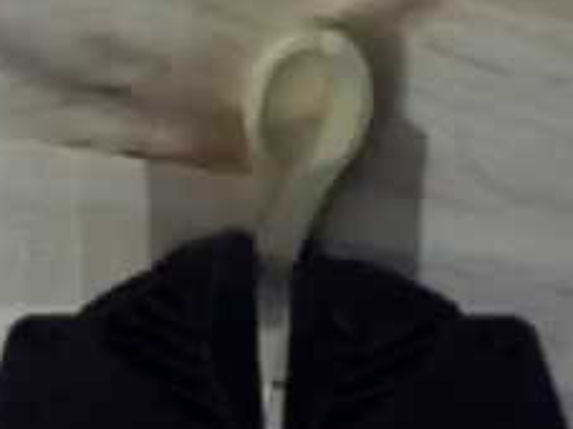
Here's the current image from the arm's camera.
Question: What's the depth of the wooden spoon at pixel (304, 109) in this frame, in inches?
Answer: 7.5 in

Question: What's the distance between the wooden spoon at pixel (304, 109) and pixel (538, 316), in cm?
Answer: 7.6 cm

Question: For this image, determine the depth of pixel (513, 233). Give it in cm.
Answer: 20.5 cm

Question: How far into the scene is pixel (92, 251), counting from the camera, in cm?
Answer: 21.0 cm

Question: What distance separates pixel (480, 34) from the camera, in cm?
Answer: 18.1 cm

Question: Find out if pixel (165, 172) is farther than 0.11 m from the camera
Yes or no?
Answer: Yes

